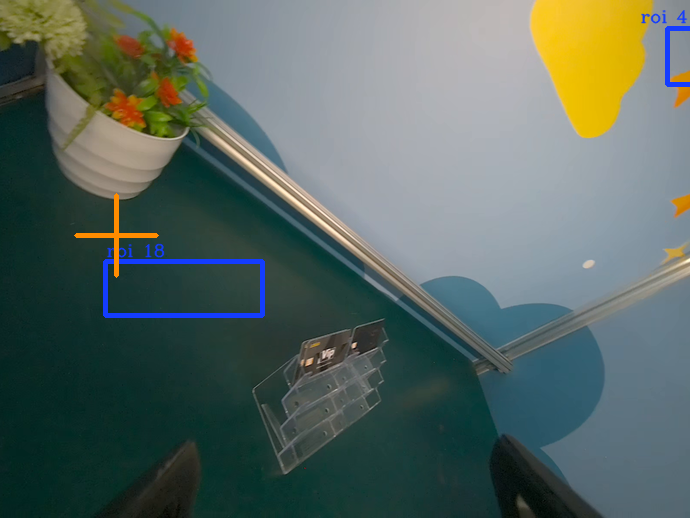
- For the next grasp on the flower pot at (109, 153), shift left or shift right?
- Left.
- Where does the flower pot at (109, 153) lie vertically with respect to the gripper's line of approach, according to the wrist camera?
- 6 cm up.
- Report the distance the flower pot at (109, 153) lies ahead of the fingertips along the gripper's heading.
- 25 cm.
